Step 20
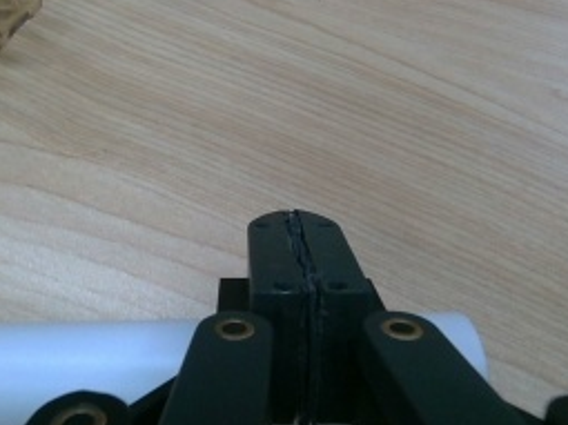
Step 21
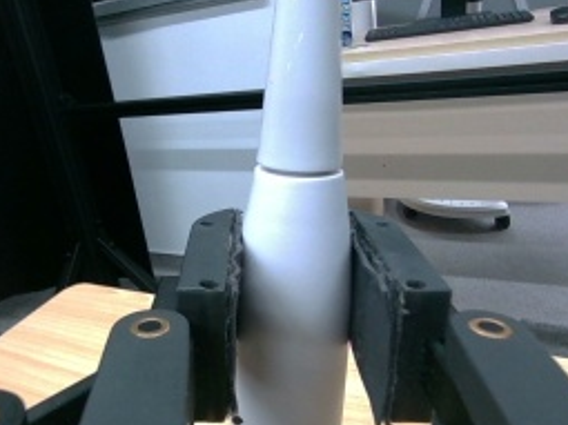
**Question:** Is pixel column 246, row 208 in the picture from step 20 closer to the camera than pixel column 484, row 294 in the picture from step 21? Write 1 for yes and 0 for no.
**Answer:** 1

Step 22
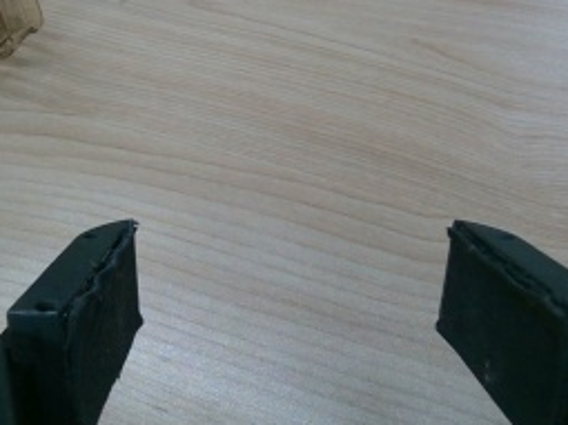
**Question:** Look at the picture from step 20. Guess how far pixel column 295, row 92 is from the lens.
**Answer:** 16.5 cm

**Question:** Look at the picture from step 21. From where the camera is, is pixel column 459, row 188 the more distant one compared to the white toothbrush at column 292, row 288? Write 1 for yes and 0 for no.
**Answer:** 1

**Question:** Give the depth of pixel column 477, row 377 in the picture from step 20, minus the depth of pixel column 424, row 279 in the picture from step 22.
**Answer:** -10.3 cm

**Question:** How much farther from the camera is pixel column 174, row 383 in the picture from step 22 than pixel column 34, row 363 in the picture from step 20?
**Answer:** 6.0 cm

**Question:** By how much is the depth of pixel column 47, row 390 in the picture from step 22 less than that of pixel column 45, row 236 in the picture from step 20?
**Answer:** 6.7 cm

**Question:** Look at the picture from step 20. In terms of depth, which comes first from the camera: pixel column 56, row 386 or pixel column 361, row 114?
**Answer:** Pixel column 56, row 386

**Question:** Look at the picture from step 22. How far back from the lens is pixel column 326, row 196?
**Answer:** 18.4 cm

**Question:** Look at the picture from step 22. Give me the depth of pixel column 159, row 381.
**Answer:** 14.5 cm

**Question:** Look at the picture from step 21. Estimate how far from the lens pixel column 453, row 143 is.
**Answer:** 126.0 cm

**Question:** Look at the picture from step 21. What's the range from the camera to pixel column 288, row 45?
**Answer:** 8.4 cm

